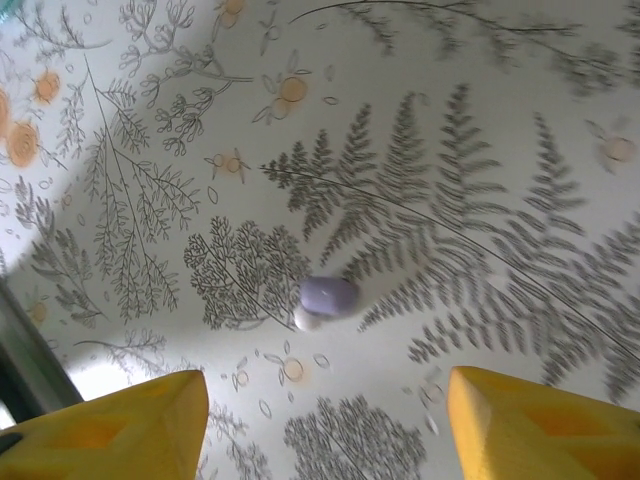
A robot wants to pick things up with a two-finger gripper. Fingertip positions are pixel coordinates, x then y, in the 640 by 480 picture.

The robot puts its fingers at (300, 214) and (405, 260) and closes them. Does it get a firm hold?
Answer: No

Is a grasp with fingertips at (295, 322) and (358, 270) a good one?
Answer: No

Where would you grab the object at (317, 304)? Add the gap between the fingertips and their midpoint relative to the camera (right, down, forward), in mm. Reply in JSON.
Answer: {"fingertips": [[299, 228], [345, 373]], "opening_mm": 61, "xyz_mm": [0, 24, 160]}

